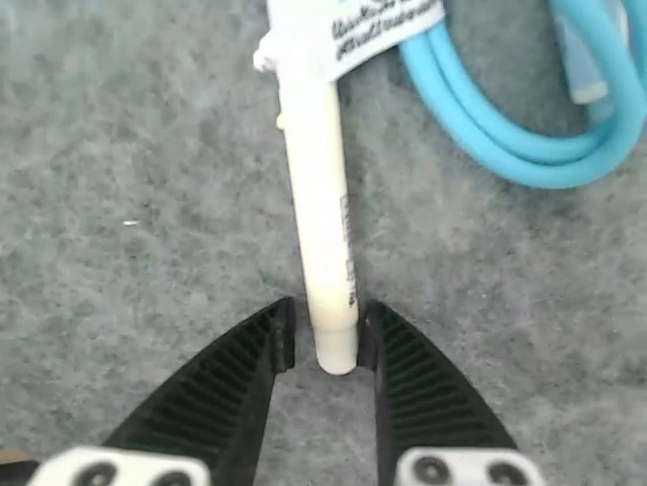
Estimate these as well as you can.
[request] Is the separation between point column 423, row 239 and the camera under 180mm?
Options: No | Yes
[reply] Yes
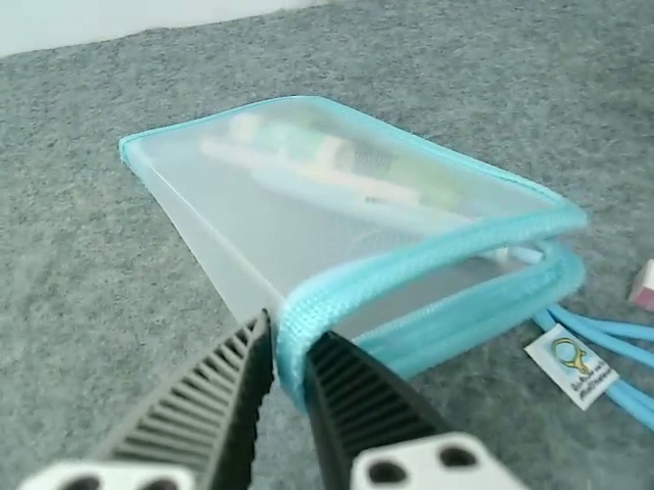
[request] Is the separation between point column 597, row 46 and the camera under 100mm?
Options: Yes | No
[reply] No
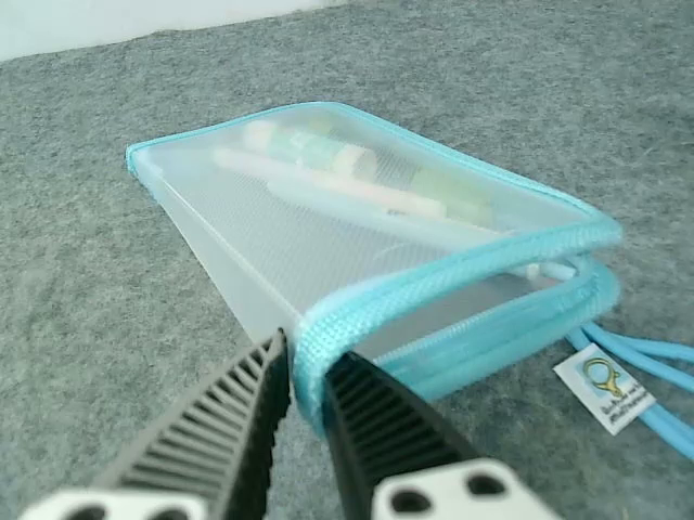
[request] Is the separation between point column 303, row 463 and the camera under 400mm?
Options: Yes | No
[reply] Yes
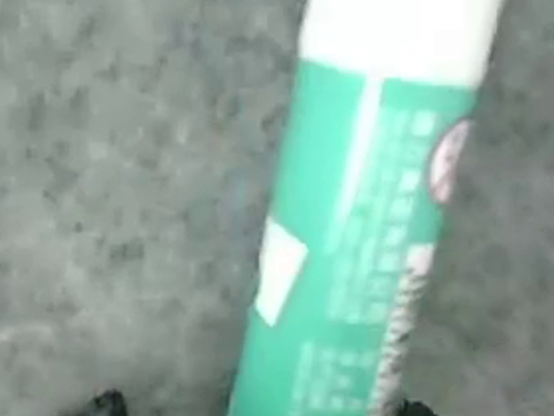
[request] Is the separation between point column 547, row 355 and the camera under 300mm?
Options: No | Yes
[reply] Yes
